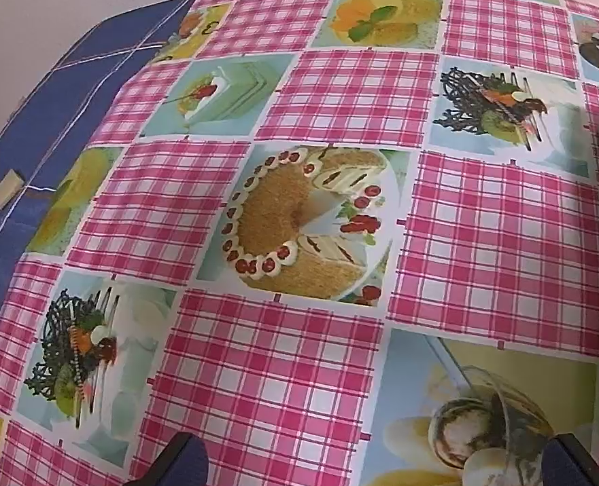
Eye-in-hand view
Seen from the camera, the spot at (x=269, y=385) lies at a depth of 8.0in.
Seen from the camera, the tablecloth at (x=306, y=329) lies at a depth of 8.4in.
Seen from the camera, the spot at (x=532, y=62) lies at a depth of 11.6in.
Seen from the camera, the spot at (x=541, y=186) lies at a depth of 9.0in.
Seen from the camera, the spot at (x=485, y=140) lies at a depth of 10.1in.
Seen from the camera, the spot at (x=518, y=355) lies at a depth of 7.1in.
